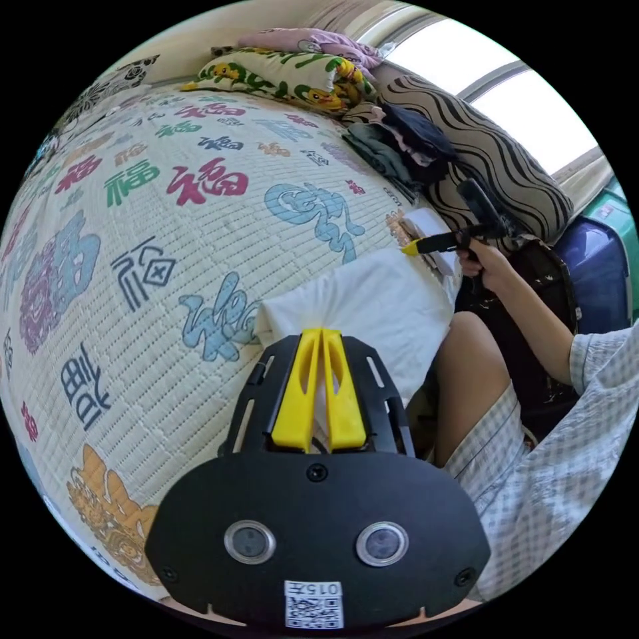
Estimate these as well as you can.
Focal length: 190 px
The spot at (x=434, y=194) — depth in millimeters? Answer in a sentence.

In camera coordinates, the spot at (x=434, y=194) has a depth of 770 millimetres.

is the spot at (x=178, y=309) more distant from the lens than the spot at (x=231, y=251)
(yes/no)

No

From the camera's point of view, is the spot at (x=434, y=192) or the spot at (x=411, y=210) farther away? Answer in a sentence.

As for the spot at (x=411, y=210) and the spot at (x=434, y=192), the farther away is the spot at (x=434, y=192).

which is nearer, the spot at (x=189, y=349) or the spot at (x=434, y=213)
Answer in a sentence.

From the camera's viewpoint, the closer of the spot at (x=189, y=349) and the spot at (x=434, y=213) is the spot at (x=189, y=349).

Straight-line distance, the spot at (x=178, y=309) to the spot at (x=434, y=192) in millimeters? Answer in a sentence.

distance from the spot at (x=178, y=309) to the spot at (x=434, y=192) is roughly 1218 millimetres

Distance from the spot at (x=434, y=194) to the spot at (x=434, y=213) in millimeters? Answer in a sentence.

A straight line from the spot at (x=434, y=213) to the spot at (x=434, y=194) would be 281 millimetres long.

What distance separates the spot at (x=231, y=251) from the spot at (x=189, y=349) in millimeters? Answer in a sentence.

The spot at (x=231, y=251) and the spot at (x=189, y=349) are 141 millimetres apart.

